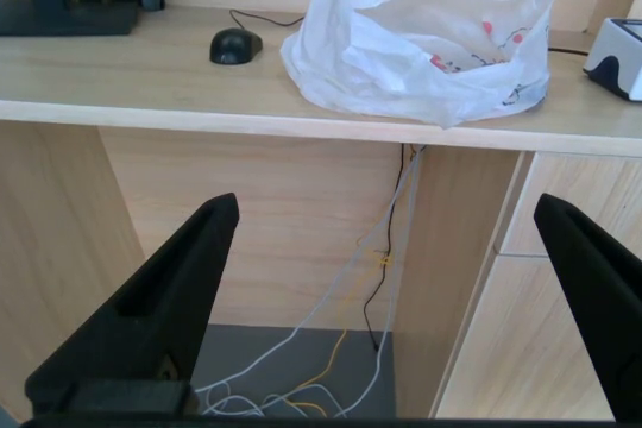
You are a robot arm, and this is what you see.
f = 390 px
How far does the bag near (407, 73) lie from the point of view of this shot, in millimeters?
Somewhere near 281 mm.
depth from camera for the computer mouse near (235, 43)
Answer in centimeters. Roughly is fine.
Estimated at 48 cm.
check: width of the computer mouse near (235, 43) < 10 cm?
yep
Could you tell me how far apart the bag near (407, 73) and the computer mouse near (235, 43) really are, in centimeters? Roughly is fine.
The distance is about 29 cm.
